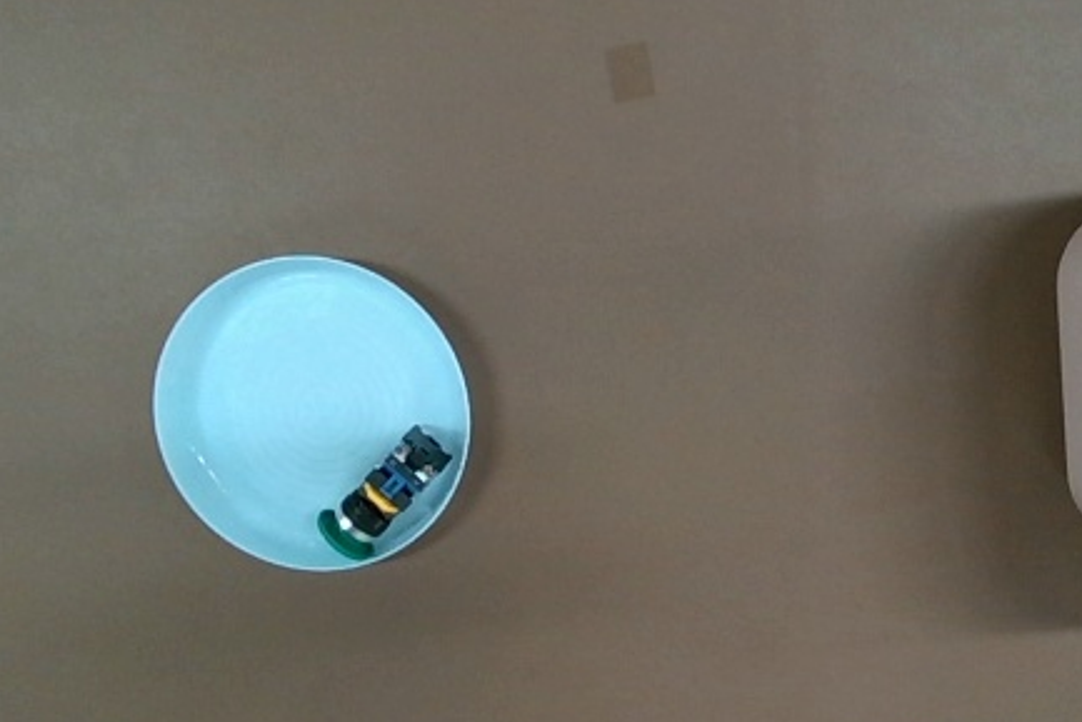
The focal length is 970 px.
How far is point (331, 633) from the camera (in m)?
0.596
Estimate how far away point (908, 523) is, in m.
0.574
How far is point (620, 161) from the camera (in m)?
0.544
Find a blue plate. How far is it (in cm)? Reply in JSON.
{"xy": [296, 368], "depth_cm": 56.8}
